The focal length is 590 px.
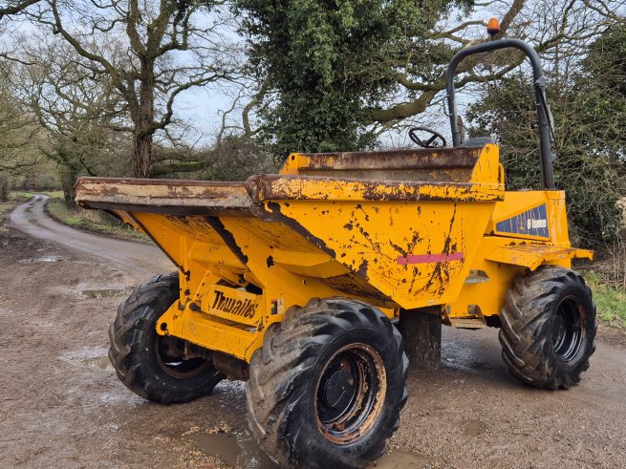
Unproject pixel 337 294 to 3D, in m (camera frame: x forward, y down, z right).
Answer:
(3.52, 0.35, 0.15)

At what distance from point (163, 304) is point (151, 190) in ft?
3.90

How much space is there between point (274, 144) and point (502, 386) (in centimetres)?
1124

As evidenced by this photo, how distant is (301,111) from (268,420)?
11889 mm

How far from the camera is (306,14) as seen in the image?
12.7 m

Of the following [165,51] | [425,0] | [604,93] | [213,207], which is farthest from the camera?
[165,51]

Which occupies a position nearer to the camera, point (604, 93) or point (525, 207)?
point (525, 207)

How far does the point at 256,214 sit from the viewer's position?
8.56 feet

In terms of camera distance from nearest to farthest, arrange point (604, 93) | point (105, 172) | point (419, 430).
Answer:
point (419, 430)
point (604, 93)
point (105, 172)

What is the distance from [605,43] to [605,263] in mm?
4492

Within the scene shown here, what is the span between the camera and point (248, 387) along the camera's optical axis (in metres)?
2.98

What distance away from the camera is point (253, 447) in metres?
3.57

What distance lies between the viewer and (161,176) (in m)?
21.8

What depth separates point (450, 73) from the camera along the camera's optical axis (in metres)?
4.96

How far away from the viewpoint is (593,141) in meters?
10.6

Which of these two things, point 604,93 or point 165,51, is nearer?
point 604,93

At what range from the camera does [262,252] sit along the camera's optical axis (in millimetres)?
3183

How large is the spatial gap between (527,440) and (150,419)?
7.78 feet

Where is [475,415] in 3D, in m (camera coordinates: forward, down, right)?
(3.95, 1.20, 1.09)

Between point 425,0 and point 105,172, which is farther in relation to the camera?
point 105,172

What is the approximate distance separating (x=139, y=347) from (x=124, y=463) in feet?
2.58

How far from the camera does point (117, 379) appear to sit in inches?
198

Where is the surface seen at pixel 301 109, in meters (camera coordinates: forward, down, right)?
(14.04, -3.00, -0.26)
